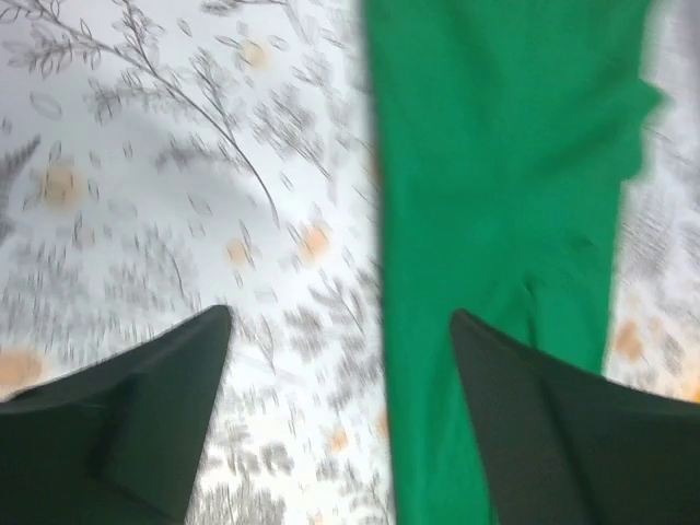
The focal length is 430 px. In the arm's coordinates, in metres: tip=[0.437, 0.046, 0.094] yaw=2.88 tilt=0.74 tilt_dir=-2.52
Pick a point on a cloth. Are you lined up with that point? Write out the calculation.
Cloth: pixel (514, 104)
Spot straight below the gripper: (257, 256)
Offset right in the image ≈ 0.160 m
Offset up in the image ≈ 0.075 m
Image right, in the arm's axes = (cos(yaw), sin(yaw)) = (cos(2.88), sin(2.88)) = (-0.966, 0.259)
Image up, in the arm's axes = (-sin(yaw), cos(yaw)) = (-0.259, -0.966)
Move = offset right × image right + offset up × image up = 0.160 × (-0.966, 0.259) + 0.075 × (-0.259, -0.966) = (-0.174, -0.031) m
Target = tip + move = (0.437, 0.046) + (-0.174, -0.031) = (0.263, 0.015) m
Distance to move = √((-0.174)² + (-0.031)²) = 0.177 m
Lined up (within 0.02 m)? 0.177 ≥ 0.02, so no
